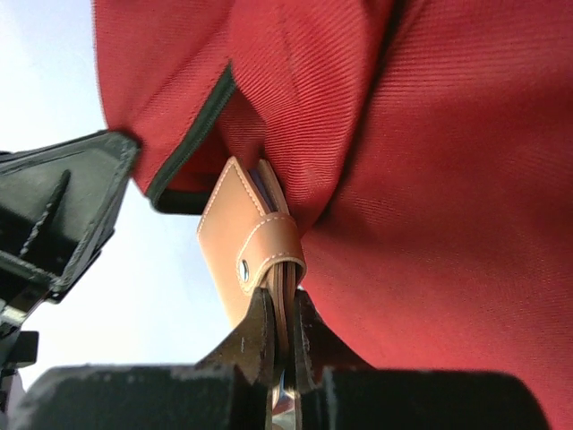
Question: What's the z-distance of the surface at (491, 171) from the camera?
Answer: 10.6 cm.

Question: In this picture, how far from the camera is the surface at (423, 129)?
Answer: 10.9 cm.

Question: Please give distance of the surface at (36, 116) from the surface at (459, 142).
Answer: 73.3 cm.

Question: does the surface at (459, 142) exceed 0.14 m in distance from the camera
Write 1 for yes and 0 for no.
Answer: 0

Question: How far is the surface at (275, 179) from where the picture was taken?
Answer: 14.9 cm.

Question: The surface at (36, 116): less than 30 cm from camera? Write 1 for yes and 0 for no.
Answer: 0

